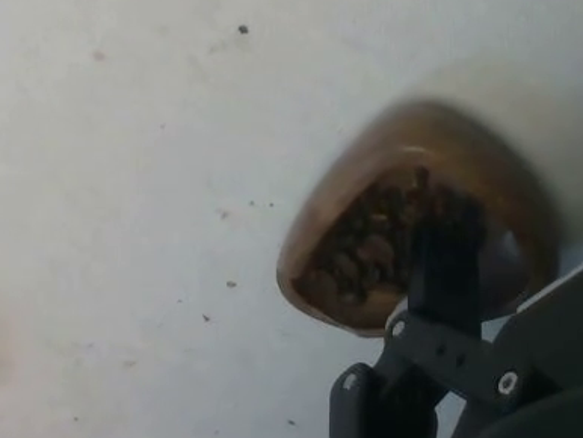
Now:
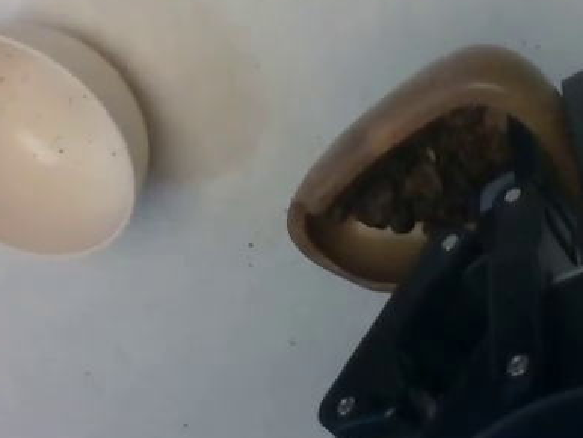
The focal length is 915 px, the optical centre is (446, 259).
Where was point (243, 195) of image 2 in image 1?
[29, 408]
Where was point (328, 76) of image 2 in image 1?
[48, 277]
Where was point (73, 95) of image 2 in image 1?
out of view
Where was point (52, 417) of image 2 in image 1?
out of view
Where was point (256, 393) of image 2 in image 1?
out of view
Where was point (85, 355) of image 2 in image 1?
out of view
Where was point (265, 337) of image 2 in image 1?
out of view
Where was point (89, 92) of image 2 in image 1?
out of view
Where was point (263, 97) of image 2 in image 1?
out of view
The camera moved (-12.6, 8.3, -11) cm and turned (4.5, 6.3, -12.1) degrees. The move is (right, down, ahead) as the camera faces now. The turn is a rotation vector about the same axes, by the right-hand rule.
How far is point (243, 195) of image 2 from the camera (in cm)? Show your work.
Same point in image 1: (29, 408)
Lens distortion: small
With the camera's turn undone = (29, 408) rotated by (-4.5, -6.3, 12.1) degrees = (-137, 385)
Shift in x = -137 - 243 = -380 px
Pixels from centre = -137 - 446 = -583 px
Depth = (focal length * move right - pixels from centre * move ahead) / shift = (915 * (-12.6) - (-583) * (-11)) / (-380) = (-11529 - 6413) / (-380) = -17942 / (-380) = 47.2 cm
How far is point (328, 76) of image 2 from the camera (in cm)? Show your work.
Same point in image 1: (48, 277)
Lens distortion: small
With the camera's turn undone = (48, 277) rotated by (-4.5, -6.3, 12.1) degrees = (-80, 252)
Shift in x = -80 - 328 = -408 px
Pixels from centre = -80 - 446 = -526 px
Depth = (focal length * move right - pixels from centre * move ahead) / shift = (915 * (-12.6) - (-526) * (-11)) / (-408) = (-11529 - 5786) / (-408) = -17315 / (-408) = 42.4 cm
